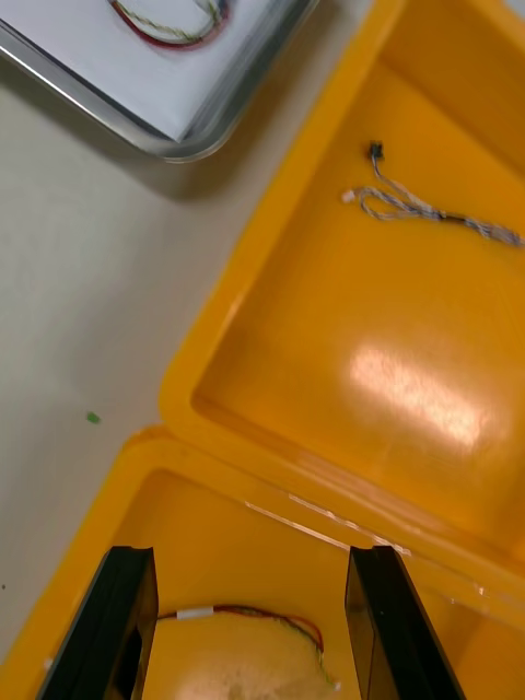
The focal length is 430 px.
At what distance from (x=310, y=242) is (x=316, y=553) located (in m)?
0.216

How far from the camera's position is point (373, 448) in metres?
0.311

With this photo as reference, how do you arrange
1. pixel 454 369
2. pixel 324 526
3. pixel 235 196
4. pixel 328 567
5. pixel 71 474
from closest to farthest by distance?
pixel 324 526 → pixel 71 474 → pixel 235 196 → pixel 328 567 → pixel 454 369

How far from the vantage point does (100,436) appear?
263 mm

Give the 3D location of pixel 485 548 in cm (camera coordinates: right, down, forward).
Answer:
(17.4, 14.9, 32.0)

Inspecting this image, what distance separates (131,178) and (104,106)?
4.0 cm

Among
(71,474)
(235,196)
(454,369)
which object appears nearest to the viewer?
(71,474)

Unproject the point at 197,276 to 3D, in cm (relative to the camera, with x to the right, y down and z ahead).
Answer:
(-3.6, -4.7, 27.6)

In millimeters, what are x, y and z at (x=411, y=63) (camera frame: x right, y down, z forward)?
(109, -197, 294)

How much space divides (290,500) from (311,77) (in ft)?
0.896

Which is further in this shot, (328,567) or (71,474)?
(328,567)

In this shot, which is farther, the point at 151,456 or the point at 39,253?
the point at 39,253

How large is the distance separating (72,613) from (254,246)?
19.5 centimetres

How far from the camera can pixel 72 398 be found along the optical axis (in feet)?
0.845

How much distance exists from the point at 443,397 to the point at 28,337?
0.287m

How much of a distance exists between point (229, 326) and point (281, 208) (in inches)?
2.57

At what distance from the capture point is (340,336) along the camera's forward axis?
0.300 metres

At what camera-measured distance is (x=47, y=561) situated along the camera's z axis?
25.8cm

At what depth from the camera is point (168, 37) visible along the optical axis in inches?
10.39

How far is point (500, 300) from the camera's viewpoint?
33.3cm

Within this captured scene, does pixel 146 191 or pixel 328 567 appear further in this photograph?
pixel 328 567

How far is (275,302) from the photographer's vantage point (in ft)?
0.941

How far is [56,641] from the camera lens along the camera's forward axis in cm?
20.0
